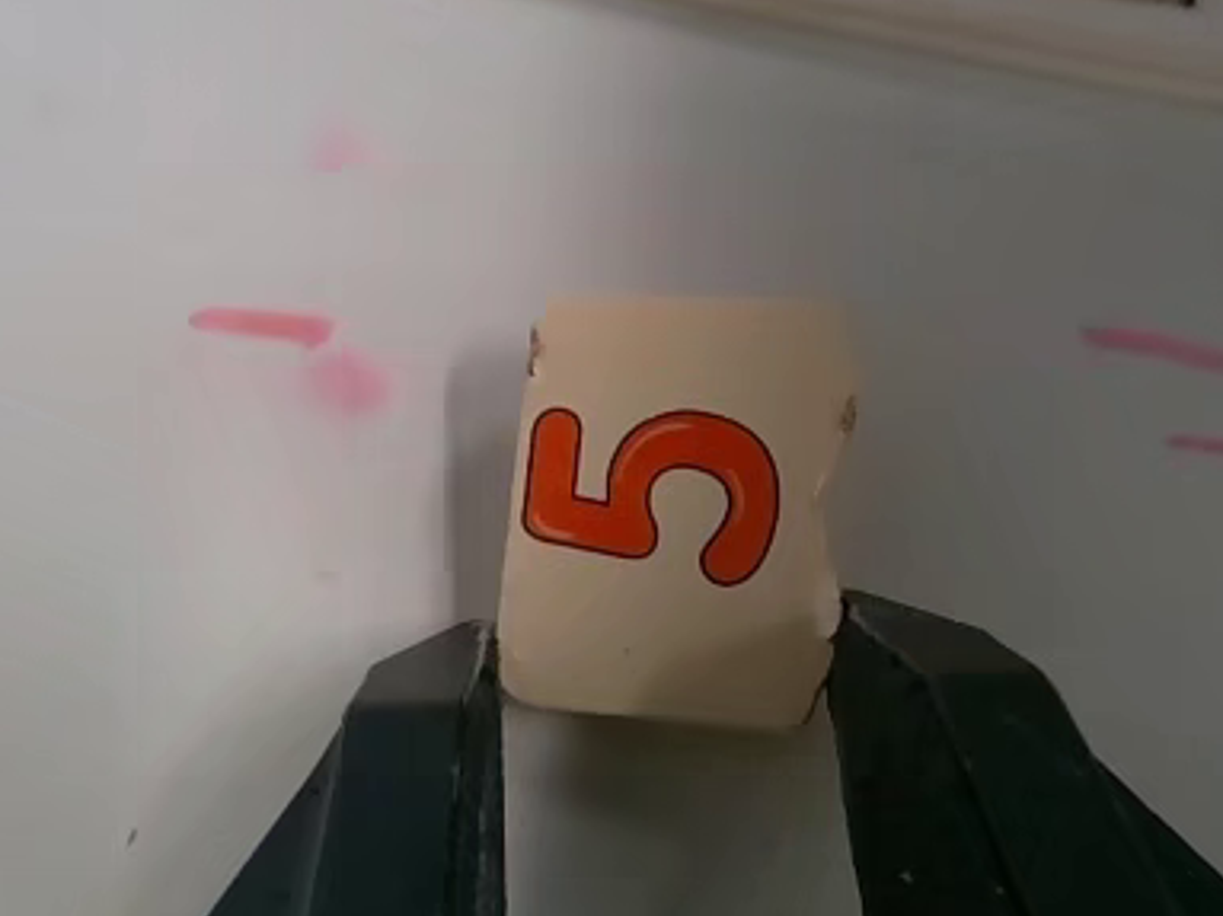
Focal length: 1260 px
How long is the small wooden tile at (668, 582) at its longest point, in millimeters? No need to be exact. about 34 mm
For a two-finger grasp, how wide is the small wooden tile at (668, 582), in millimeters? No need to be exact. about 24 mm
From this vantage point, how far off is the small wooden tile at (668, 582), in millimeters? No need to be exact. about 98 mm
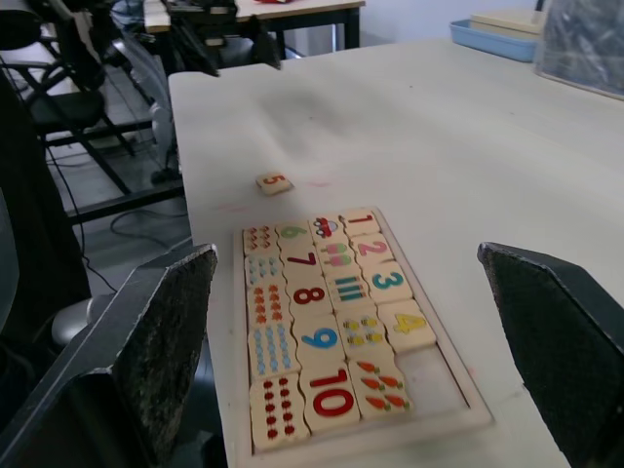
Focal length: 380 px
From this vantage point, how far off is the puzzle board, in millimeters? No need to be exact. about 215 mm
